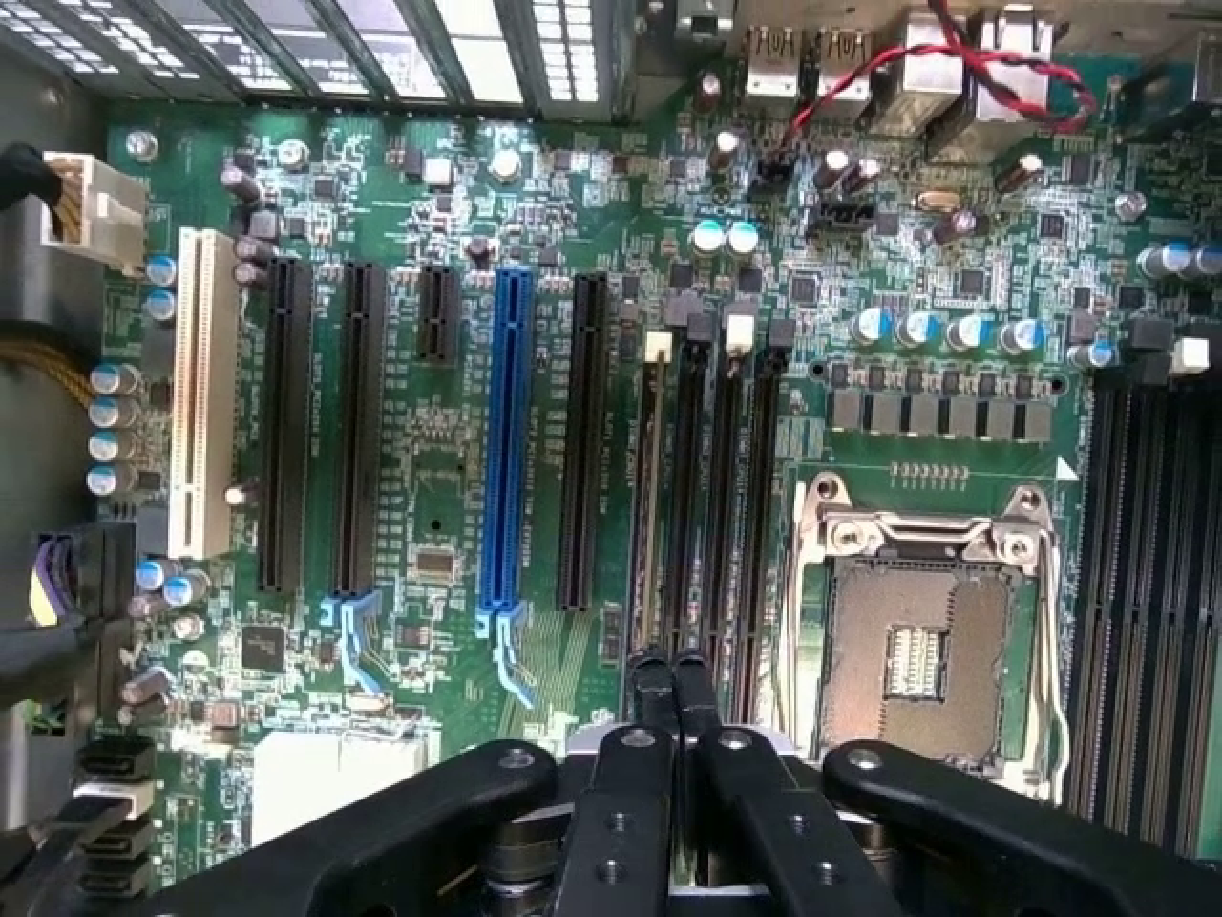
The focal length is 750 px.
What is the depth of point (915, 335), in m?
0.198
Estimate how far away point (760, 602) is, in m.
0.205
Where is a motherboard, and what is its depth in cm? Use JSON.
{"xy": [442, 554], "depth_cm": 21.0}
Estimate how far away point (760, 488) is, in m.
0.204
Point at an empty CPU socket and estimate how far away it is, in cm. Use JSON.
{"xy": [917, 652], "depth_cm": 20.8}
